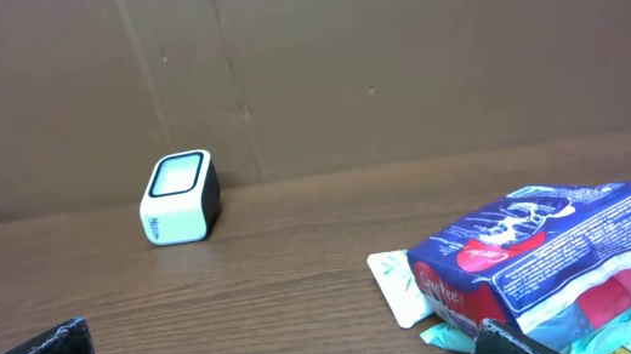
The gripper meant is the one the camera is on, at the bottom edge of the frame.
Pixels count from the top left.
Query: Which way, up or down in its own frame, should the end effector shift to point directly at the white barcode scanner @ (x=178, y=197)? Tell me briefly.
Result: You'd move down.
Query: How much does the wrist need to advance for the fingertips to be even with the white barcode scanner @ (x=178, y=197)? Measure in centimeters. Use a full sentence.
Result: The approach depth from the fingertips to the white barcode scanner @ (x=178, y=197) is about 40.1 centimeters.
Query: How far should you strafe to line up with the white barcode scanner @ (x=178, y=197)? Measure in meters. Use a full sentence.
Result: I need to move sideways to line up with the white barcode scanner @ (x=178, y=197), and the move is 0.137 meters to the left.
